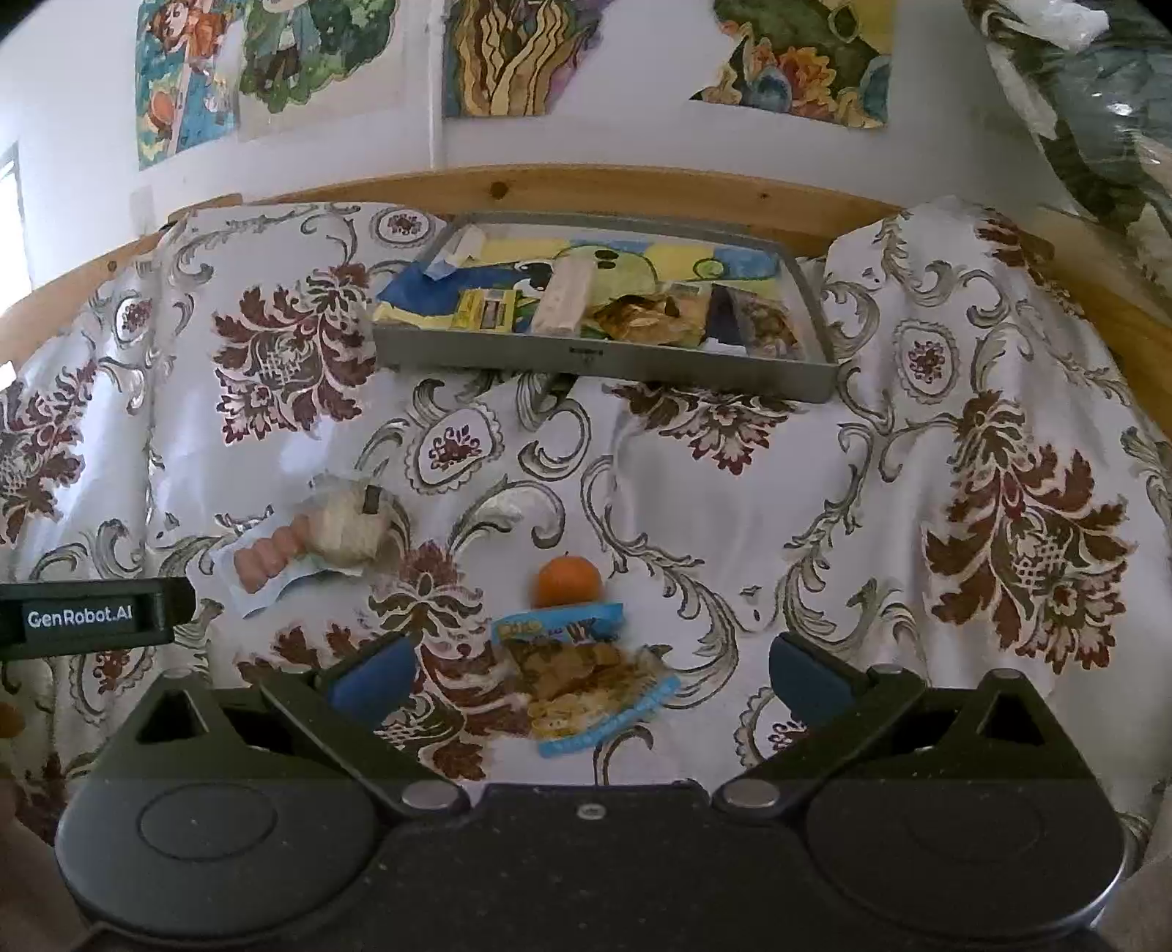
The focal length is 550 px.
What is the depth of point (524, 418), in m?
0.389
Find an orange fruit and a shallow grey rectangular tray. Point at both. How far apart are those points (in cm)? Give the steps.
Orange fruit: at (568, 580), depth ≈ 29.8 cm
Shallow grey rectangular tray: at (401, 345), depth ≈ 38.8 cm
Offset across the image ≈ 21.0 cm
Depth offset = 38.8 − 29.8 = 9.0 cm
Straight-line distance = √(offset across the image² + depth offset²) = √(21.0² + 9.0²) = 22.8 cm
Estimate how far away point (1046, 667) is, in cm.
19.8
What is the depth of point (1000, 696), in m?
0.067
